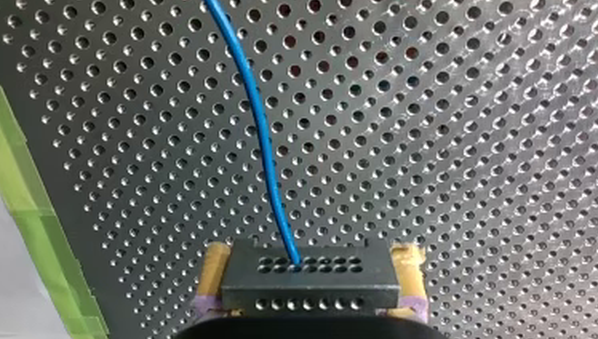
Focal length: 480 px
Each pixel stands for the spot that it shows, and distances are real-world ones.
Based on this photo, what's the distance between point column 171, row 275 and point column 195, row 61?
About 203 millimetres
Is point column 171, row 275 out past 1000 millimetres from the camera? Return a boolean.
False
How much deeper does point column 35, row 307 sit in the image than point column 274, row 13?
About 149 millimetres
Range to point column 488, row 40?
About 322 millimetres
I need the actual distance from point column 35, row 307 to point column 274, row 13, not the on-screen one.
About 368 millimetres
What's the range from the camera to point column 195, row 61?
About 338 millimetres
